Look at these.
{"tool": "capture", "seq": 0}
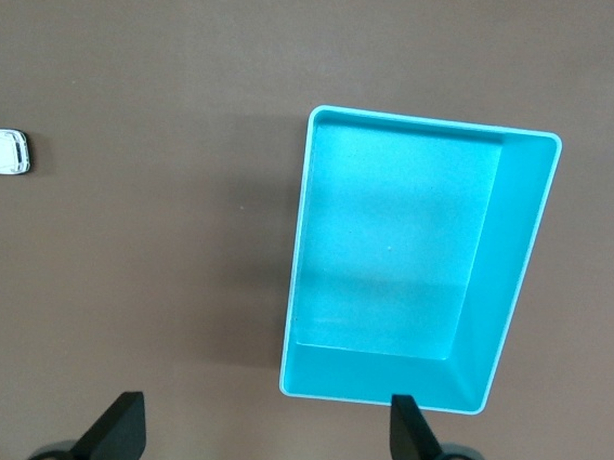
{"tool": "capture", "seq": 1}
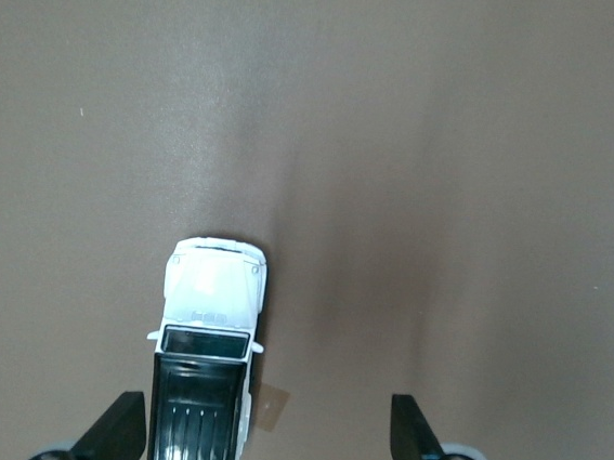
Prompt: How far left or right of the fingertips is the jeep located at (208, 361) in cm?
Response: Left: 3.2 cm.

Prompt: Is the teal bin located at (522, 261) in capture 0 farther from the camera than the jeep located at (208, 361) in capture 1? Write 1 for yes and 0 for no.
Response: 1

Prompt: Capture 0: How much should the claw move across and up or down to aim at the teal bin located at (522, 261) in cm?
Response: Right: 24.4 cm, up: 2.0 cm.

